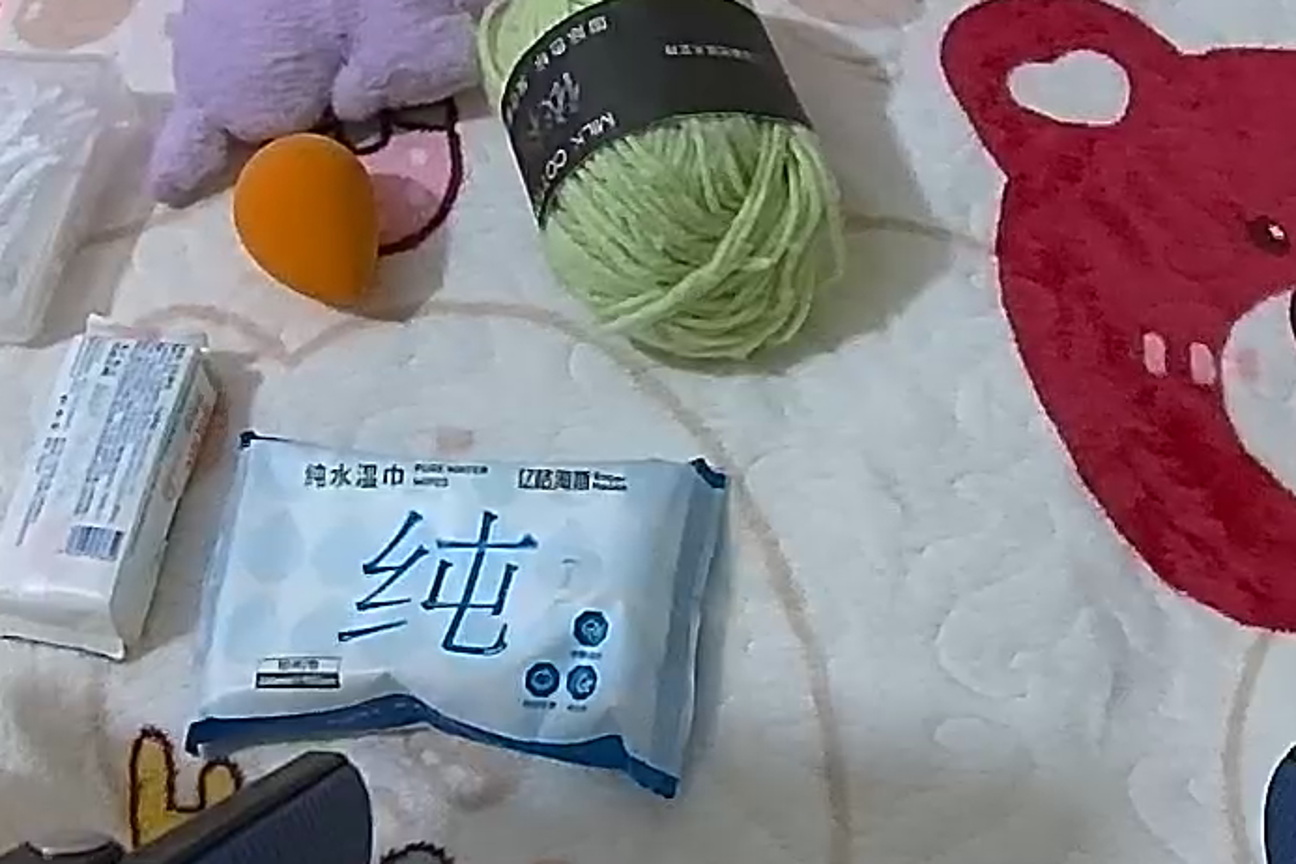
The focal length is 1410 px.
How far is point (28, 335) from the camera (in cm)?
34.6
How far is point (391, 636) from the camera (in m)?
0.296
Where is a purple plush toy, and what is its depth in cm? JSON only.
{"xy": [307, 21], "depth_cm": 36.0}
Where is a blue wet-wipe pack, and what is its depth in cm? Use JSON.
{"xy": [475, 591], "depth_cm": 30.2}
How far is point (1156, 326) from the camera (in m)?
0.360
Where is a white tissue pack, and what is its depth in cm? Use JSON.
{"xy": [101, 489], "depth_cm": 30.6}
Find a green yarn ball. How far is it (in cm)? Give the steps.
Pixel: (664, 152)
Endpoints: (530, 204), (794, 93)
Apparent size = sqrt((794 - 530)^2 + (204 - 93)^2) = 286 px
Actual size: about 6.8 cm
Depth = focal length * actual size / apparent size = 1410 * 6.8 / 286 = 33.5 cm
